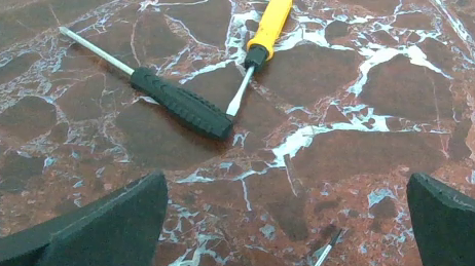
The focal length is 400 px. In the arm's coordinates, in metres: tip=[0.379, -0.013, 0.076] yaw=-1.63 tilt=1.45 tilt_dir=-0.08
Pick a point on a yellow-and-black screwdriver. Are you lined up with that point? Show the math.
Yellow-and-black screwdriver: pixel (260, 46)
Going straight down, the gripper lands at: (256, 245)
Error right in the picture ≈ -0.003 m
Error up in the picture ≈ 0.134 m
Picture right, in the arm's axes = (cos(yaw), sin(yaw)) = (cos(-1.63), sin(-1.63)) = (-0.059, -0.998)
Picture up, in the arm's axes = (-sin(yaw), cos(yaw)) = (0.998, -0.059)
Move = error right * picture right + error up * picture up = -0.003 * (-0.059, -0.998) + 0.134 * (0.998, -0.059) = (0.134, -0.005) m
New position = tip + move = (0.379, -0.013) + (0.134, -0.005) = (0.513, -0.018) m
Length of the move = sqrt(0.134^2 + (-0.005)^2) = 0.134 m
Lined up (within 0.02 m)? 0.134 >= 0.02, so no
